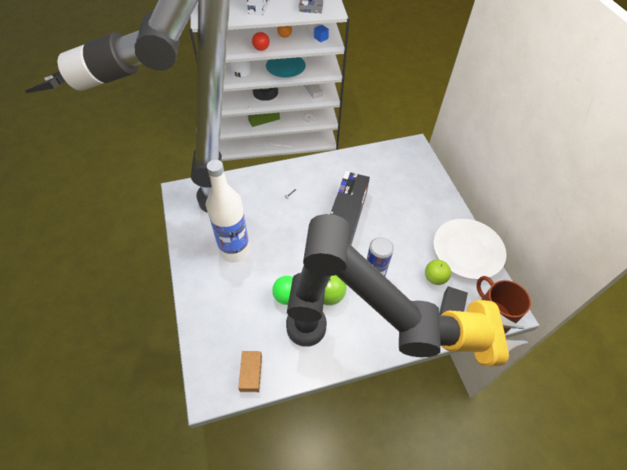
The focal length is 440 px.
Which is nearer to the camera, would you say: point (286, 325) or the plate seen at (469, 248)? Use a full sentence.
Answer: Between point (286, 325) and the plate seen at (469, 248), the one closer to the camera is point (286, 325).
Quick sanity check: the box seen at (453, 300) more than 200 centimetres out from the camera? Reply YES or NO.
Answer: NO
camera to the bottle seen at (226, 216) distance pls
[centimetres] Roughly is fine. Use a full sentence.
Answer: In camera coordinates, the bottle seen at (226, 216) has a depth of 92 centimetres.
Work out how far point (471, 443) is from the camera's viewpoint. [centimetres] Roughly is fine. Tell me briefly.
Answer: The camera sees point (471, 443) at a depth of 144 centimetres.
How far would I have to move to get from the box seen at (453, 300) to the bottle seen at (226, 216) in a straight line (centimetres)? Roughly is fine. Use a full sentence.
Answer: The bottle seen at (226, 216) lies at a distance from the box seen at (453, 300) of about 53 centimetres.
In terms of depth, which comes first from the camera: point (260, 101) or point (202, 213)? Use a full sentence.
Answer: Of the two, point (260, 101) and point (202, 213), the one nearest the camera is point (202, 213).
